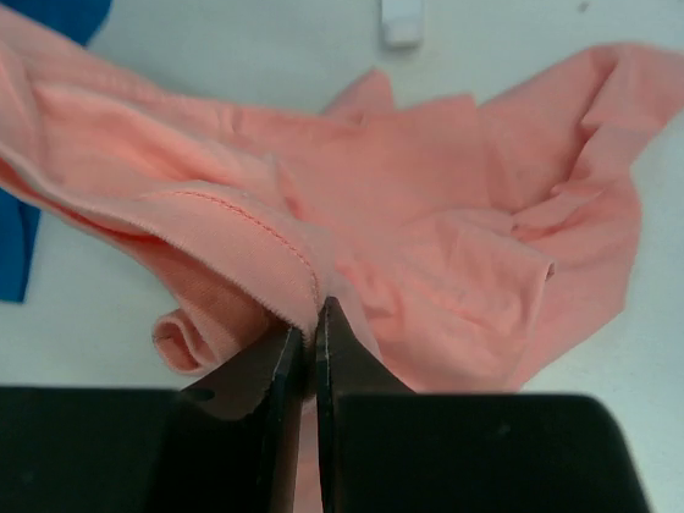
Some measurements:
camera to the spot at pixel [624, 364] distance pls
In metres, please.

0.324 m.

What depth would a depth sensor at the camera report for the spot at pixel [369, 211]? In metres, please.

0.307 m.

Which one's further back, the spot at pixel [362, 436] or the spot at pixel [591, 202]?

The spot at pixel [591, 202].

